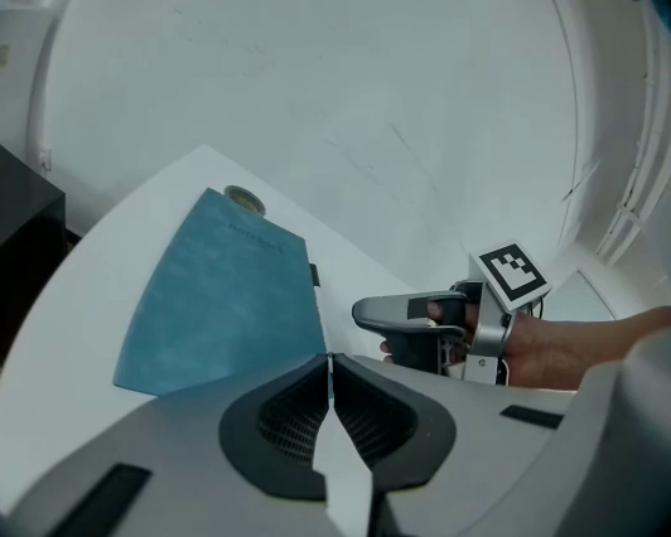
Work out whether pixel x=449, y=161 or pixel x=478, y=323 is the more distant one. -> pixel x=449, y=161
Figure out whether pixel x=290, y=192 or pixel x=216, y=354 is nearer the camera. -> pixel x=216, y=354
How far are pixel x=221, y=115 and pixel x=478, y=323 from each other (centimetres)? -> 64.0
From pixel x=449, y=161, how far is pixel x=380, y=333 (centimetres)? -> 71.6
